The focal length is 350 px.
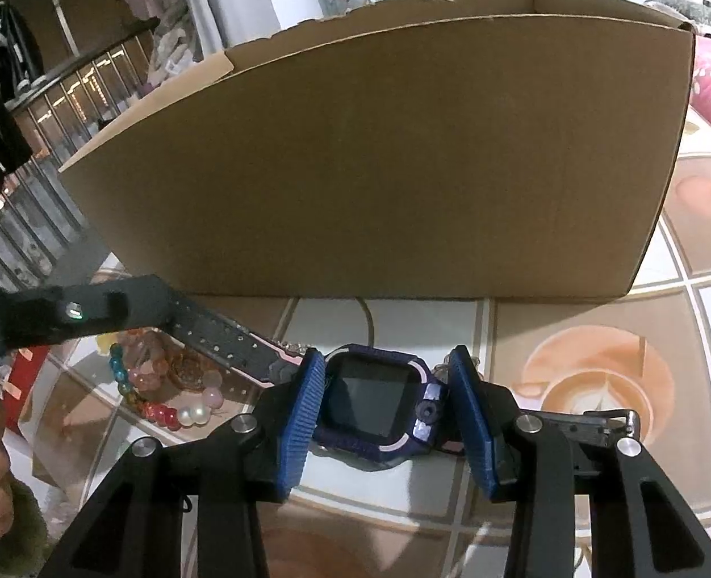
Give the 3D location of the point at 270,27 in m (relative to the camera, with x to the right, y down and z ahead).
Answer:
(-0.464, -1.311, 1.367)

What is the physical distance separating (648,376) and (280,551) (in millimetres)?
151

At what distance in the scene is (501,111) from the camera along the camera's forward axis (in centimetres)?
7.5

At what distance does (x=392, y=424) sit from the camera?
108mm

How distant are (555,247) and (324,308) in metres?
0.106

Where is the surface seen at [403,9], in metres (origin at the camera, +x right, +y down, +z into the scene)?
(0.033, -0.221, 0.209)

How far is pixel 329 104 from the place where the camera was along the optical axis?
8.5 centimetres

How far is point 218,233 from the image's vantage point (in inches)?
5.77

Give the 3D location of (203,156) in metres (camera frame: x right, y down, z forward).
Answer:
(-0.055, -0.046, 0.110)

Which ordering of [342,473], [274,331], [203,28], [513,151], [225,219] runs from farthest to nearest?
[203,28] → [274,331] → [225,219] → [342,473] → [513,151]

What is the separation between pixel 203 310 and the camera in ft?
0.434

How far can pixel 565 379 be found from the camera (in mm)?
109

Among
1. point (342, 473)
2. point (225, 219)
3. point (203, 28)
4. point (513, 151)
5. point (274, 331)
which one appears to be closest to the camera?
point (513, 151)

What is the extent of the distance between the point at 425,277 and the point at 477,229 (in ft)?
0.112

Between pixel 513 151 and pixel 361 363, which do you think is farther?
pixel 361 363

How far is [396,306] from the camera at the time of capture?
155 mm

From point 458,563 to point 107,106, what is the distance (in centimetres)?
278.6

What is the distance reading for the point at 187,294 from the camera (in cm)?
20.9

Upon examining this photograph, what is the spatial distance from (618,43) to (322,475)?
0.162 metres

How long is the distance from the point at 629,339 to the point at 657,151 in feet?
0.248

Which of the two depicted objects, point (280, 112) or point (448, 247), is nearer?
point (280, 112)

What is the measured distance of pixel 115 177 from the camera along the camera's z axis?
13.0 cm

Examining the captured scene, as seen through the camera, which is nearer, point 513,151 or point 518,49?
point 518,49
